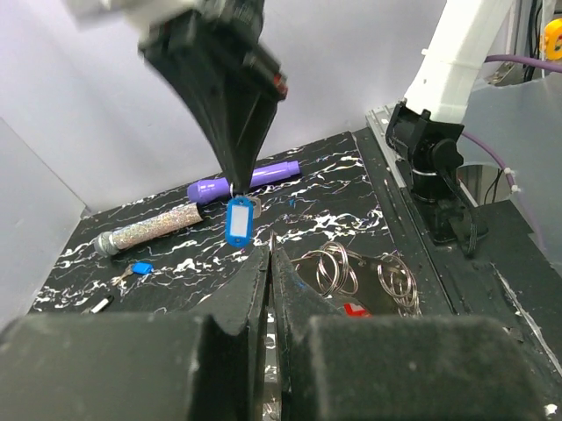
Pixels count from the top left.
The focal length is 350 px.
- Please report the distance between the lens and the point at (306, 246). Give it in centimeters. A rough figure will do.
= 54
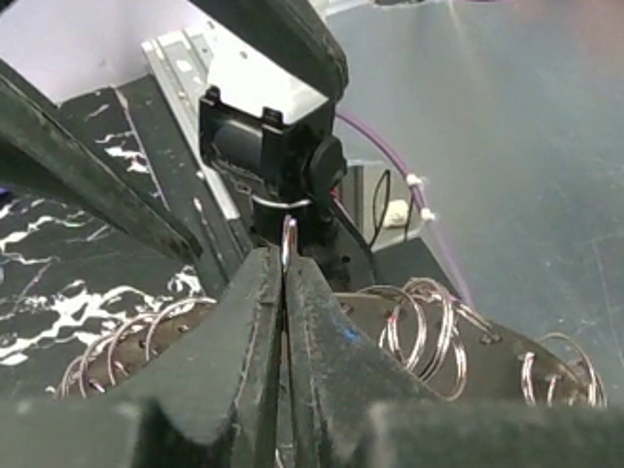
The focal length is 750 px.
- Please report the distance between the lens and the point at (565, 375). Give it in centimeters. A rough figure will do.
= 49
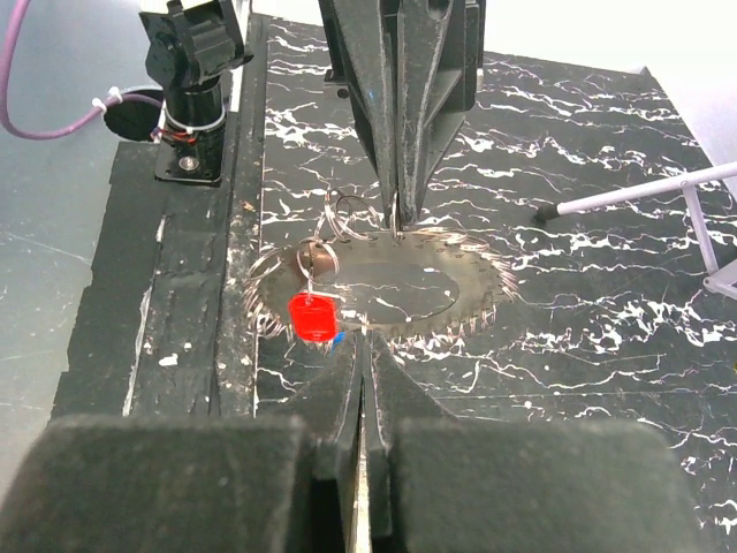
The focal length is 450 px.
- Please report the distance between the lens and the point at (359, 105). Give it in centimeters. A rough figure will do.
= 18
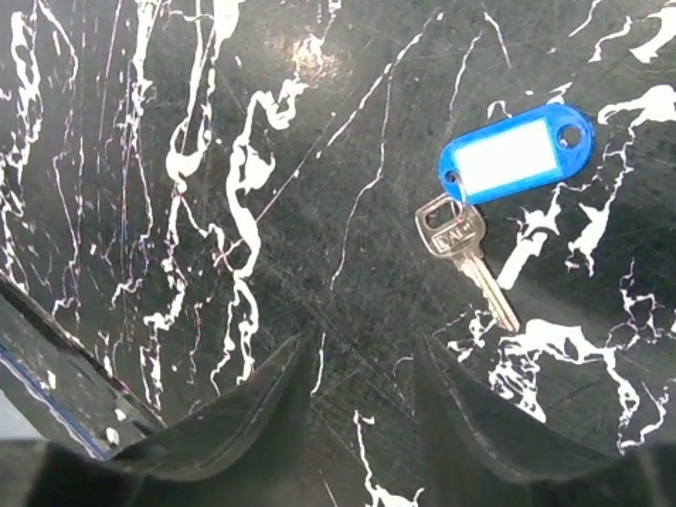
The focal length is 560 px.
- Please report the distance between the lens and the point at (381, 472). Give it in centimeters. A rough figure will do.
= 25
